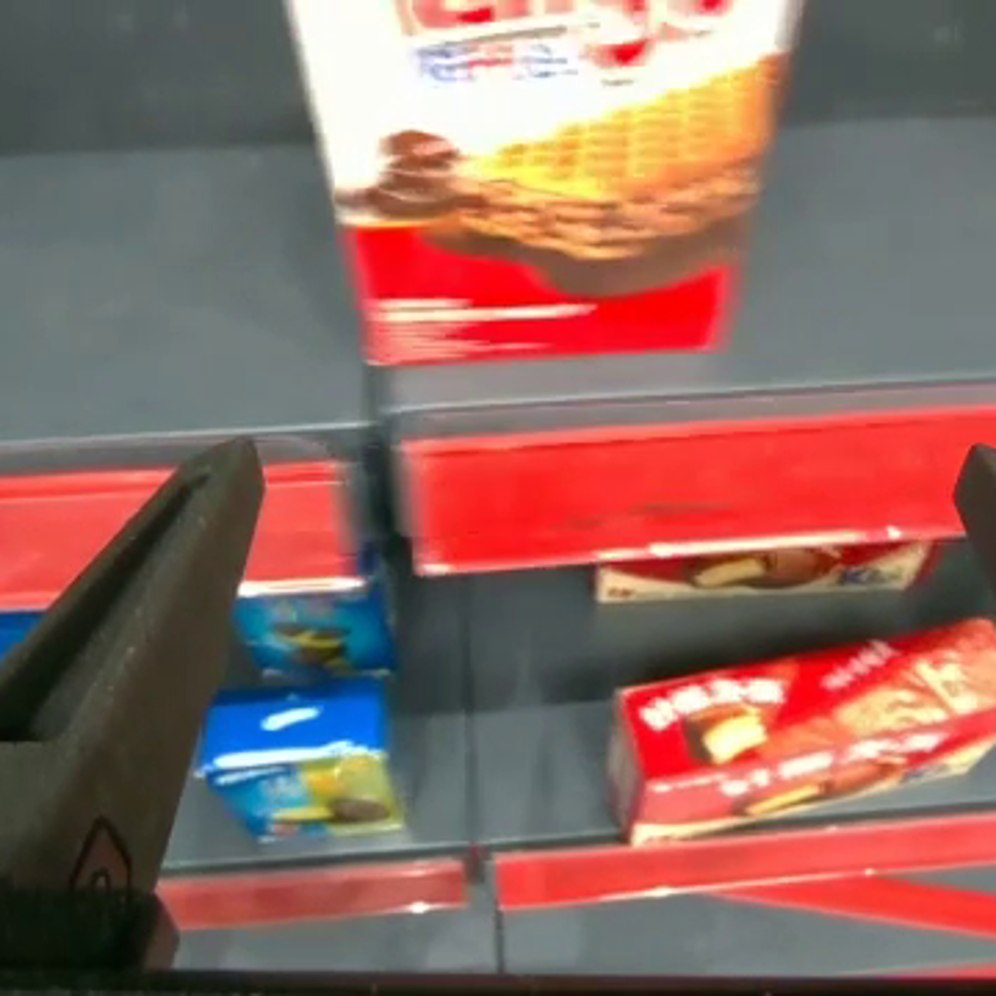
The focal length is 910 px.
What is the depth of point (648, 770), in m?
0.490
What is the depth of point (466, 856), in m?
0.568
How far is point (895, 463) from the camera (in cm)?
25.2
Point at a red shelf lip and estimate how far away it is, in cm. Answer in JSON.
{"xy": [551, 496], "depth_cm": 24.7}
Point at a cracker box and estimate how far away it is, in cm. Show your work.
Location: (546, 128)
Edges: (330, 182), (756, 182)
Apparent size = 756 − 330 = 426 px
Physical size ≈ 9.8 cm
Depth = focal length × physical size / apparent size = 910 × 9.8 / 426 = 20.9 cm
